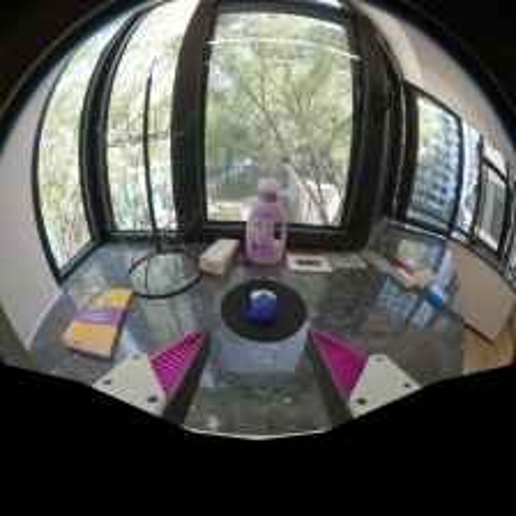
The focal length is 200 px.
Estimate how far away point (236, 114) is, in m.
0.552
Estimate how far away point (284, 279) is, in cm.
60.7
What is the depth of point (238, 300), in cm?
51.8
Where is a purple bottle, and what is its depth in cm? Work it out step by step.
Position in the image: (261, 247)
Edge pixels: (267, 180), (267, 263)
Apparent size = 263 − 180 = 83 px
True size ≈ 26.5 cm
Distance = focal length × true size ÷ apparent size = 200 × 26.5 ÷ 83 = 63.9 cm
